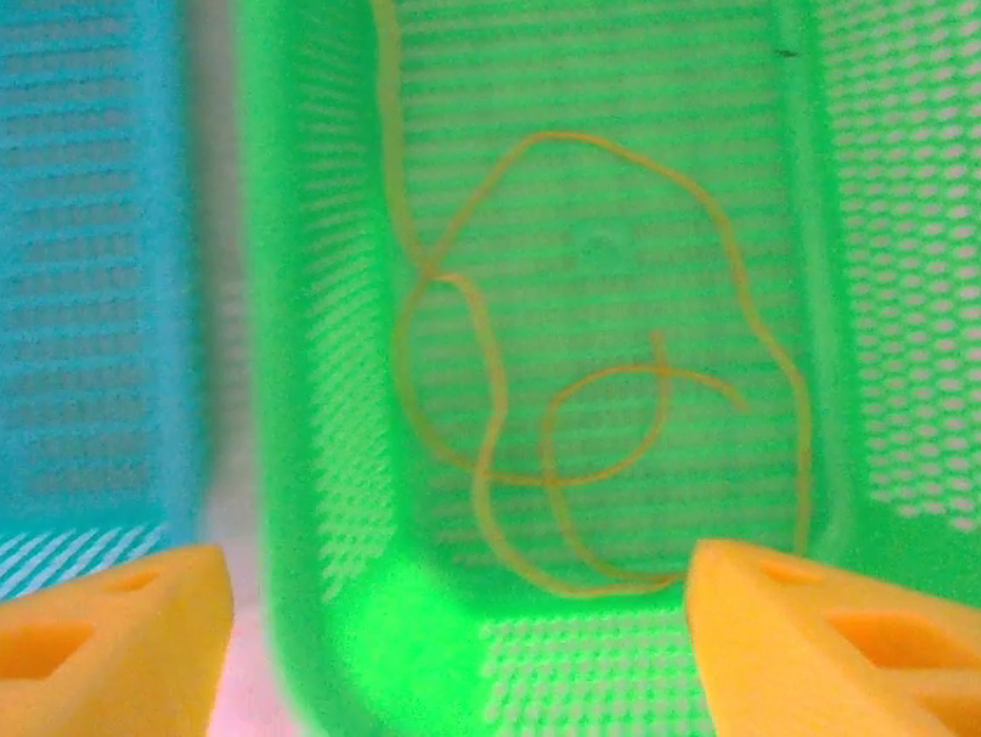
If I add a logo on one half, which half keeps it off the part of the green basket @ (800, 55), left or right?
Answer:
Left
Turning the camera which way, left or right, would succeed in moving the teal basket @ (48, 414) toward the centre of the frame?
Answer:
Left
